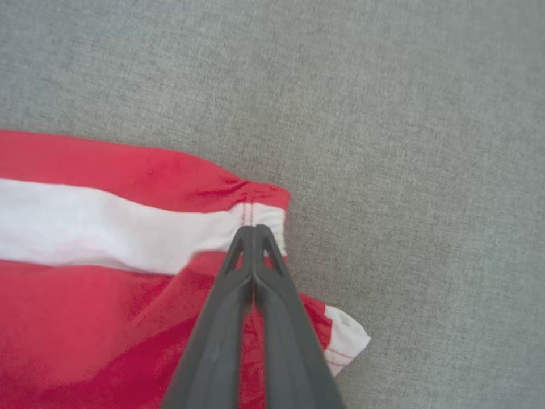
the surface at column 368, row 74 distance from viewpoint	15.0 centimeters
the surface at column 464, row 296 distance from viewpoint	14.2 centimeters
the surface at column 328, row 268 distance from viewpoint	13.8 centimeters
the surface at column 373, row 57 distance from viewpoint	15.2 centimeters
the surface at column 423, row 38 distance from viewpoint	15.7 centimeters
the surface at column 232, row 150 distance from viewpoint	13.9 centimeters
